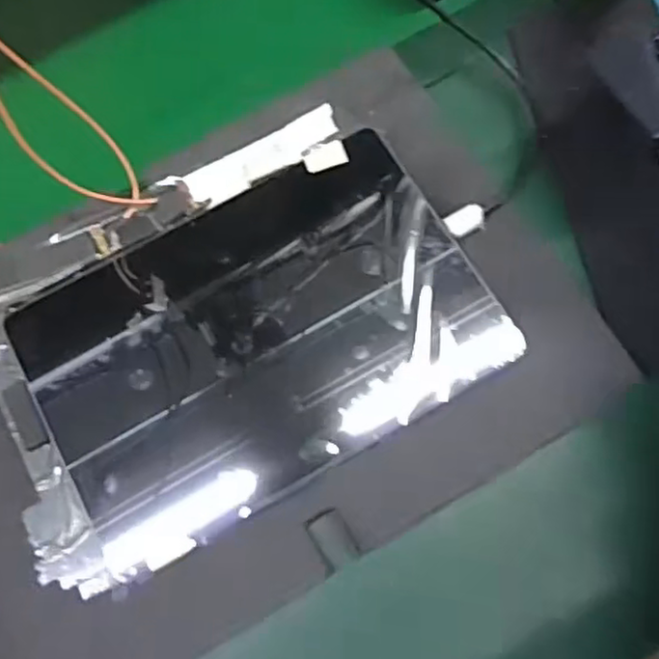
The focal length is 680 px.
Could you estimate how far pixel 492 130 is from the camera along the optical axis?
46.1 cm

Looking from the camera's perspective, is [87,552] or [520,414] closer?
[87,552]

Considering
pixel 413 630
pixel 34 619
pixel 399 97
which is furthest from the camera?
pixel 399 97

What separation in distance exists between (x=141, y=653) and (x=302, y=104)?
336 mm

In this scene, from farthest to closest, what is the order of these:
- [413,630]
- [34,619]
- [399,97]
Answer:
[399,97] → [413,630] → [34,619]

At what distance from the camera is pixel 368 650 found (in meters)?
0.383

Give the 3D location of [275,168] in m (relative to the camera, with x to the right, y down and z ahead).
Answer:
(-0.036, -0.100, 0.411)

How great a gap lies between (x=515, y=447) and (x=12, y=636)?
0.950ft

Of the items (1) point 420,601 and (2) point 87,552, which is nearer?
(2) point 87,552

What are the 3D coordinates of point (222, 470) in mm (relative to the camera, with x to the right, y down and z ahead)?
(-60, 75, 361)

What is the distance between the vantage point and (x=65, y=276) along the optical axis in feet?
1.273

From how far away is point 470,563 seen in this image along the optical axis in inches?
15.30

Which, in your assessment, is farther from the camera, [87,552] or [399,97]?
[399,97]

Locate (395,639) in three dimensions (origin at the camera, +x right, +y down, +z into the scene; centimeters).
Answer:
(3.2, 16.9, 38.5)

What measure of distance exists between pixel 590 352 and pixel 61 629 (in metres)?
0.326

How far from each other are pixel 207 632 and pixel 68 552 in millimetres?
84

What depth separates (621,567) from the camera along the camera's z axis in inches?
15.04

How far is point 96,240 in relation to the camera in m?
0.400

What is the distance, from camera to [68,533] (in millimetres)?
353

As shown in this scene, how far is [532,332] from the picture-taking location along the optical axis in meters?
0.399

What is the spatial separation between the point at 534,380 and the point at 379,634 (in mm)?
165

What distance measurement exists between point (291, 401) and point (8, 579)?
0.586ft

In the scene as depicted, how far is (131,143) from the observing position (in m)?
0.470
